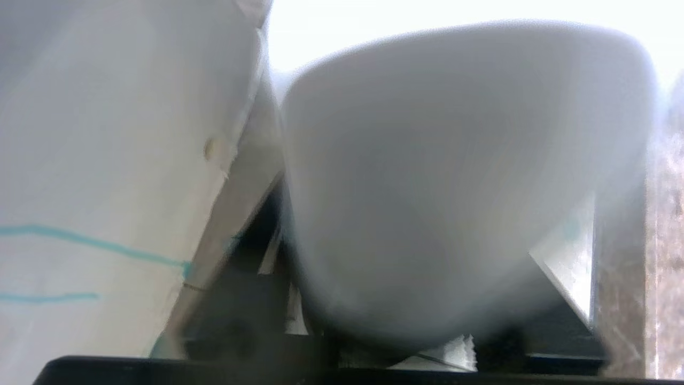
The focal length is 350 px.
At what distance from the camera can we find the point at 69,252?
0.487 ft

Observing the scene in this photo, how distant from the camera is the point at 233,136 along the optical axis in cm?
30.2

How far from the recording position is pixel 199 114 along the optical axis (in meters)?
0.238

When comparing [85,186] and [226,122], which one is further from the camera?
[226,122]

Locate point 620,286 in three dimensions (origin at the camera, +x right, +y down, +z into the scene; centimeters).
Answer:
(20.7, 7.2, 24.9)

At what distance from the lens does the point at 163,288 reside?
23.1 centimetres

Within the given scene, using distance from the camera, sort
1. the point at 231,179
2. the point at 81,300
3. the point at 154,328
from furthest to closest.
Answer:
the point at 231,179
the point at 154,328
the point at 81,300

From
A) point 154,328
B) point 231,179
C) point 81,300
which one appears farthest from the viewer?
point 231,179

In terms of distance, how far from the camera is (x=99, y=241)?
16.5 cm

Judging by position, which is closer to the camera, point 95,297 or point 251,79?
point 95,297

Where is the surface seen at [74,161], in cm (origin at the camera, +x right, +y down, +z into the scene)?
(-11.4, -1.2, 14.3)

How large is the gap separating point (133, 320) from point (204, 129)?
13.3 cm

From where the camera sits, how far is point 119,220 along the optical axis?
0.576 feet

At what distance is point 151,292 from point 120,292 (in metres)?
0.031

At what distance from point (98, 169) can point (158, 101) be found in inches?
2.15

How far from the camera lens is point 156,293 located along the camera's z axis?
0.224 m

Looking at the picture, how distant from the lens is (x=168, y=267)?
232 millimetres

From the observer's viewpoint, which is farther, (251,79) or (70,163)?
(251,79)

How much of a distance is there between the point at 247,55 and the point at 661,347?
377mm

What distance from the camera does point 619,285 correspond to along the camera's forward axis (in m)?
0.250

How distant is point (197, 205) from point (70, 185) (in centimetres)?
11.6

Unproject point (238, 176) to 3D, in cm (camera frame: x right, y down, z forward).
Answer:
(-9.1, -1.2, 30.0)

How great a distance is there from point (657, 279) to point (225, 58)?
35.1 centimetres
